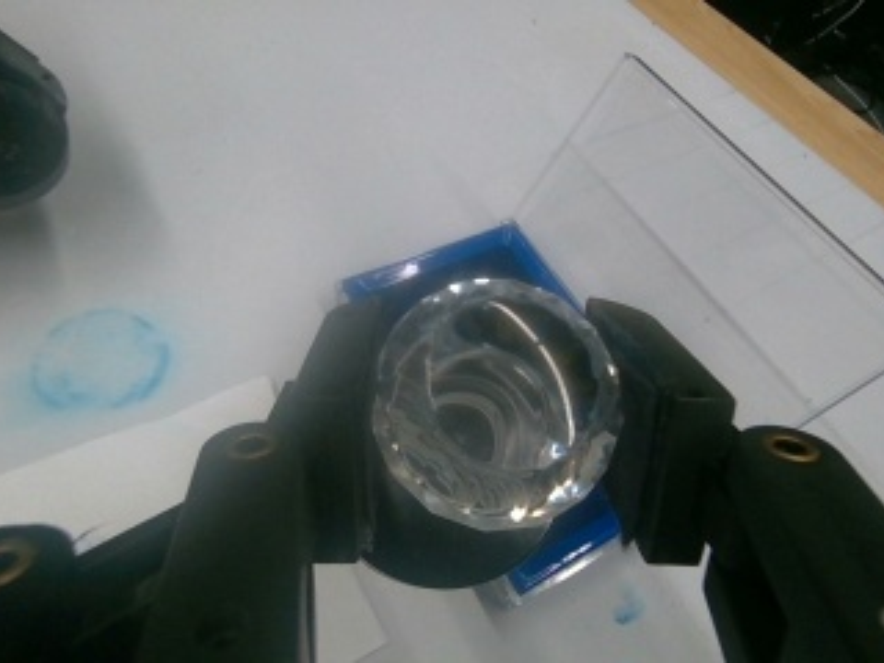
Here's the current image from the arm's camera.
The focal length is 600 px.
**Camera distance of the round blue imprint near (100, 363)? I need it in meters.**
About 0.227 meters.

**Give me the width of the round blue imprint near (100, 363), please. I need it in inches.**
About 1.9 inches, judging by the image.

